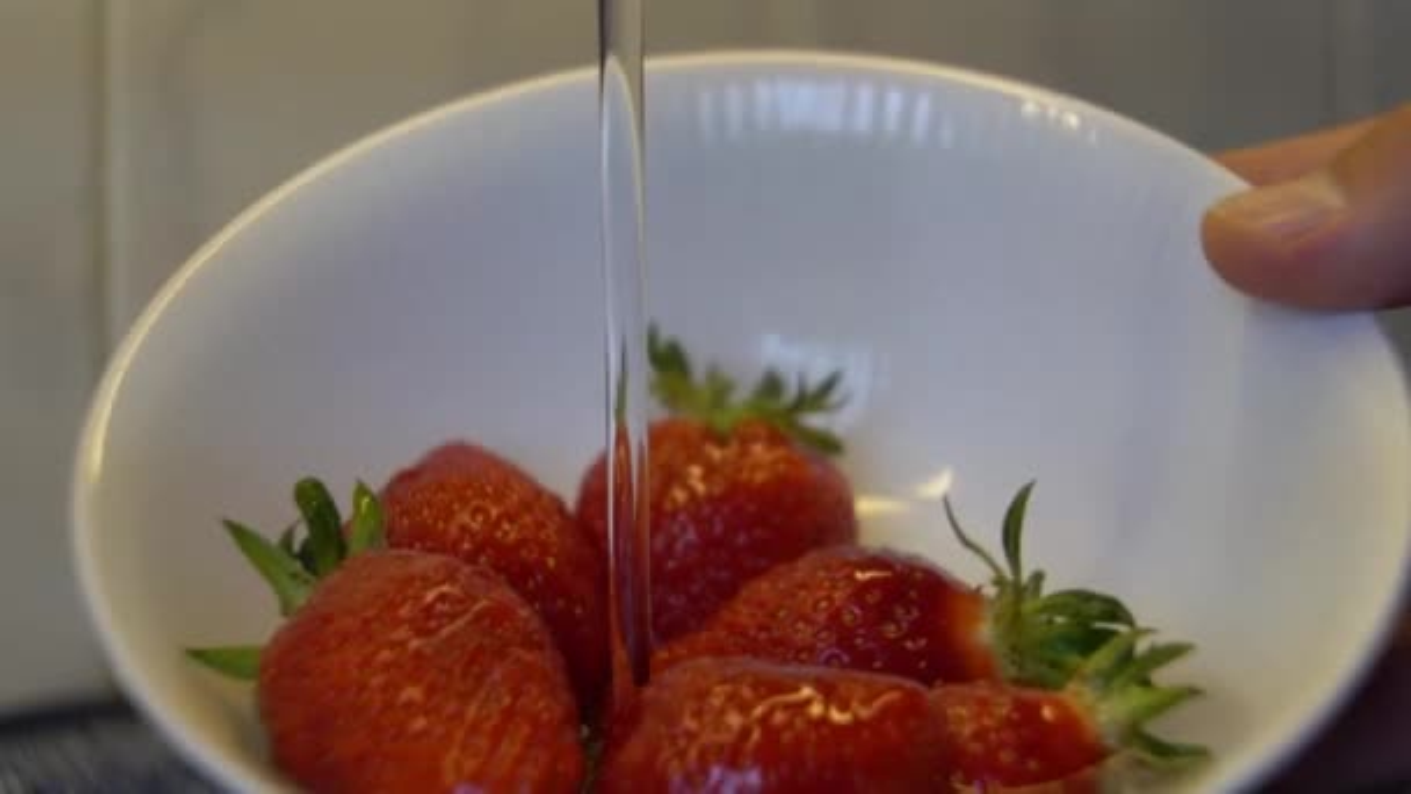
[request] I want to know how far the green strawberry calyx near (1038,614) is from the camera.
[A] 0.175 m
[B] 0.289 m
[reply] B
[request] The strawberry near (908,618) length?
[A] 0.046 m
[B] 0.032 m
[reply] A
